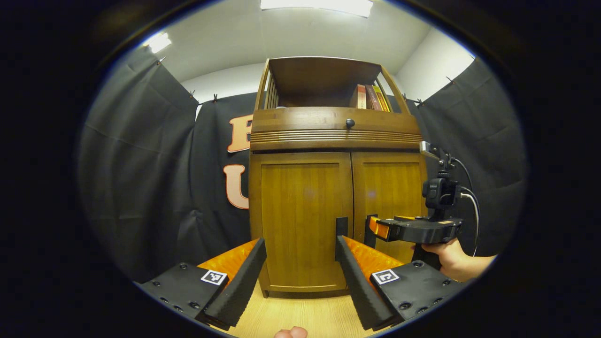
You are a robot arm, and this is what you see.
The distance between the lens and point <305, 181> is 14.4 in.
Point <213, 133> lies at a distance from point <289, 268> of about 38.9 in.
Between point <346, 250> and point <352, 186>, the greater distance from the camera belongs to point <352, 186>.
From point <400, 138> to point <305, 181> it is 12.5 in.
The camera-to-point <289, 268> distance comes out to 13.3 in.
